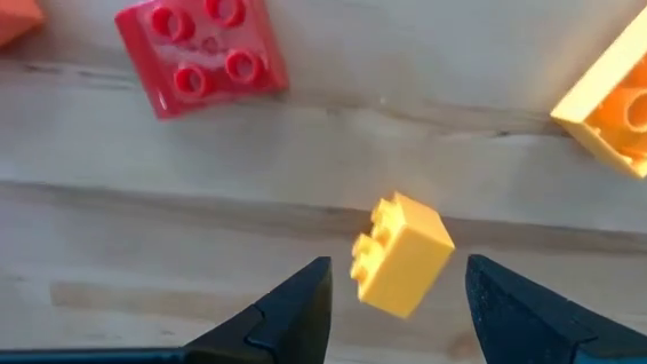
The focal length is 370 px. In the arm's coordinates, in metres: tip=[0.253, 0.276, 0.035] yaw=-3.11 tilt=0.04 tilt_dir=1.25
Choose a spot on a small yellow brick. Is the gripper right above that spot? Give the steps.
Small yellow brick: pixel (402, 252)
Spot straight below the gripper: (401, 252)
Gap right in the picture ≈ 0.001 m
Gap up in the picture ≈ 0.000 m
Picture right, in the arm's axes = (cos(yaw), sin(yaw)) = (cos(-3.11), sin(-3.11)) = (-1.000, -0.032)
Picture up, in the arm's axes = (-sin(yaw), cos(yaw)) = (0.032, -1.000)
Move = gap right * picture right + gap up * picture up = 0.001 * (-1.000, -0.032) + 0.000 * (0.032, -1.000) = (-0.001, 0.000) m
Target = tip + move = (0.253, 0.276) + (-0.001, 0.000) = (0.252, 0.276) m
Distance to move = sqrt((-0.001)^2 + 0.000^2) = 0.001 m
Lined up (within 0.02 m)? 0.001 < 0.02, so yes
